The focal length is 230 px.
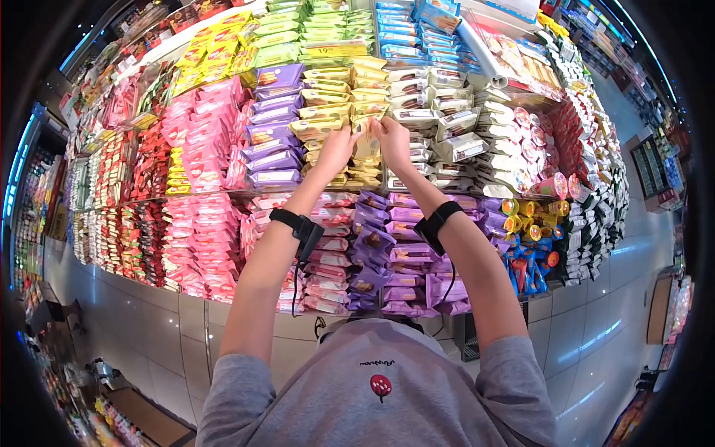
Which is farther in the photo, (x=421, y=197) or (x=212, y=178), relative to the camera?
(x=212, y=178)

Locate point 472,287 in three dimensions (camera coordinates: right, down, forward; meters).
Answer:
(0.159, 0.082, 0.264)

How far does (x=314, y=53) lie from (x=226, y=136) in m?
0.292

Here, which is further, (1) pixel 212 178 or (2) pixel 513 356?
(1) pixel 212 178

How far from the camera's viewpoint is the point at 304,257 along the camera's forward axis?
0.382 m

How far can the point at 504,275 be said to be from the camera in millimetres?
234

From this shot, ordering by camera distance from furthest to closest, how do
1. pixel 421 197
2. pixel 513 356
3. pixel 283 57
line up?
pixel 283 57, pixel 421 197, pixel 513 356

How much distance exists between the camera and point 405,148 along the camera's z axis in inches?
14.94

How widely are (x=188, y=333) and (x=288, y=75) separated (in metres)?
2.129

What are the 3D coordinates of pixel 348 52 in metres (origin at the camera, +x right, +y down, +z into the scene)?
(-0.007, -0.404, 0.428)

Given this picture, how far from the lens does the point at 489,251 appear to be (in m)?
0.251

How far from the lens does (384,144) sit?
387 millimetres

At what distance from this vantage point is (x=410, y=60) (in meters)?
0.422

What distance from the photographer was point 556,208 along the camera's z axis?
461mm

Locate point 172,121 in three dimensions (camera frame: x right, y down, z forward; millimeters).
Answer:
(-492, -282, 437)

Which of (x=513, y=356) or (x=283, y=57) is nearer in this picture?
(x=513, y=356)

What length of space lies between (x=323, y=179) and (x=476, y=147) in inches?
13.34

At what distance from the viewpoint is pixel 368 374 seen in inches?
8.06

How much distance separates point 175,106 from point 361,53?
0.521 metres

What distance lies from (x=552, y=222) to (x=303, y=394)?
73.9 centimetres

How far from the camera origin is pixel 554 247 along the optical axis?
513mm

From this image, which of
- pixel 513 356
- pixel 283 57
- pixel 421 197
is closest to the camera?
pixel 513 356

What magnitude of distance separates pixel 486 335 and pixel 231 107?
2.175ft
